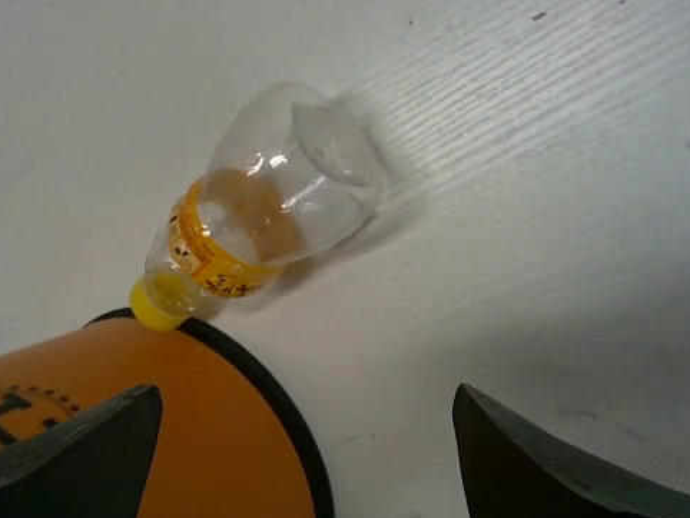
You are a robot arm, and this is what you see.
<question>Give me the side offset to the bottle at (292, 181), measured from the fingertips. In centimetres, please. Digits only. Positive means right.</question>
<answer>-1.0</answer>
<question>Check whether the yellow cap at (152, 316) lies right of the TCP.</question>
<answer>No.</answer>
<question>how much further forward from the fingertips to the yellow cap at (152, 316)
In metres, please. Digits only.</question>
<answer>0.116</answer>
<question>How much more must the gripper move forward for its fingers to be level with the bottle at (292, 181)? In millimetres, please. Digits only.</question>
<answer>121</answer>
